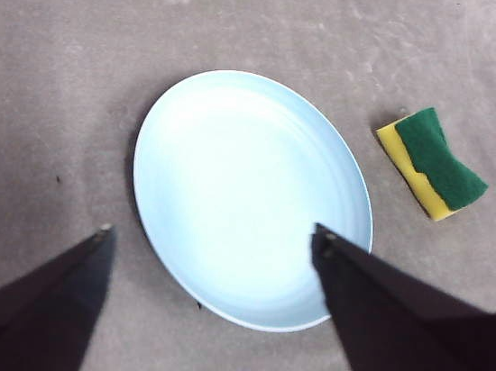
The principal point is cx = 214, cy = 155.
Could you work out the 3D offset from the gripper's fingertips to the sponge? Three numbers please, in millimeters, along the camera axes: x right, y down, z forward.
216, 0, 256
